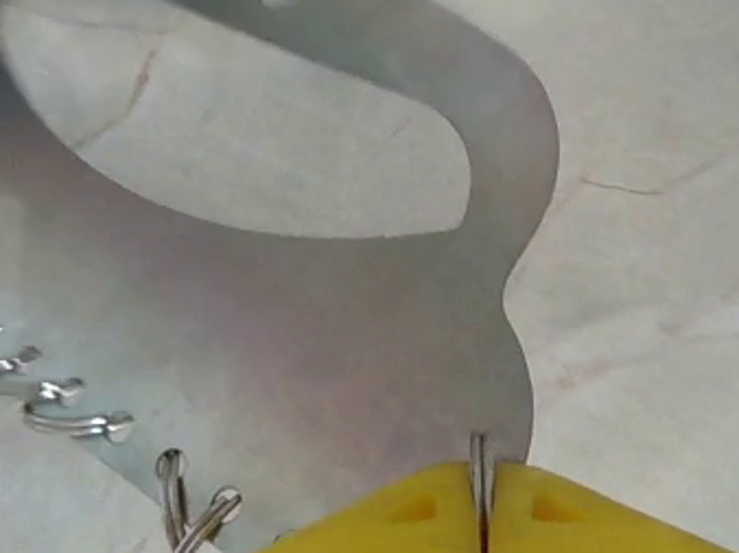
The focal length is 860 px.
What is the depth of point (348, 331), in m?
0.168
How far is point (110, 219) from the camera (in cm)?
16.5
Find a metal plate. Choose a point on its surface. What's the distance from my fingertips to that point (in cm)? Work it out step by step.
Where the fingertips would meet: pixel (484, 515), depth ≈ 9.3 cm
Metal plate: pixel (311, 368), depth ≈ 16.7 cm
Ahead = object depth - fingertip depth = 16.7 - 9.3 = 7.4 cm
Right of the fingertips ≈ -3.3 cm
Down from the fingertips ≈ -0.1 cm
Total distance = √(ahead² + right² + down²) = √(7.4² + (-3.3)² + (-0.1)²) = 8.1 cm
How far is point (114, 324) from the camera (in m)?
0.164
